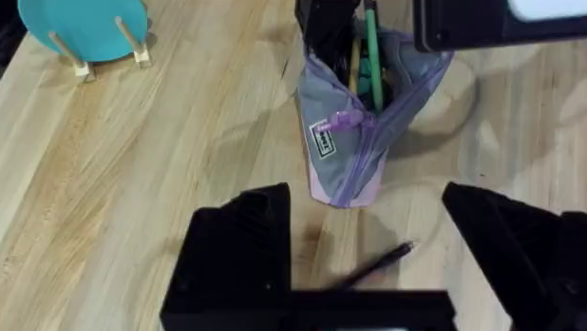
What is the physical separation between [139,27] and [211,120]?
0.413ft

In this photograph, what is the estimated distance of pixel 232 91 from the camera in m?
0.413

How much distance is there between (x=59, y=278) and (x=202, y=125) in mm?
215

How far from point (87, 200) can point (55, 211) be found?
3.4 centimetres

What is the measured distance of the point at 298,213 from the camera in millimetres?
379

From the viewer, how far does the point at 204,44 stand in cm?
42.8

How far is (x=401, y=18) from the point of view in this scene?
45.7 cm

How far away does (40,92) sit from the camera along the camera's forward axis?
15.61 inches

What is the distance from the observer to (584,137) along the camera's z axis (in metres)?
0.430

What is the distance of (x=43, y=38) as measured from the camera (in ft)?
1.160

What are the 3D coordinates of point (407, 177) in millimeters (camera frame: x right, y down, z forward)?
(131, 14, 400)

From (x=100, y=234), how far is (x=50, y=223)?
53 millimetres

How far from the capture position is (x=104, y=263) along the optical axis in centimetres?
35.2

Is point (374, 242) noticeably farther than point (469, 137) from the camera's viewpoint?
No

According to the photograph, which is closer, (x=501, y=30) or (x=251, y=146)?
(x=501, y=30)

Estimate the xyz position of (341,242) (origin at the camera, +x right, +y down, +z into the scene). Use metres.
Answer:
(0.052, 0.083, 0.375)

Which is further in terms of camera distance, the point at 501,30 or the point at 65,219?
the point at 65,219
